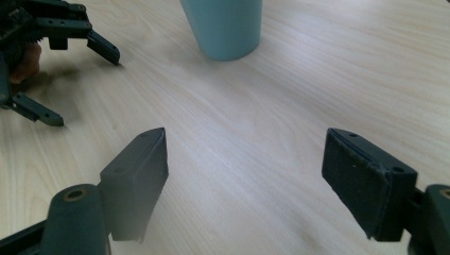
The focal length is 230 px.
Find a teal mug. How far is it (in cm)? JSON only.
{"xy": [224, 20], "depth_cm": 20.8}
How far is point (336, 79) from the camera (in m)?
0.208
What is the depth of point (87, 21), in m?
0.257
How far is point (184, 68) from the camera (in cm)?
25.5
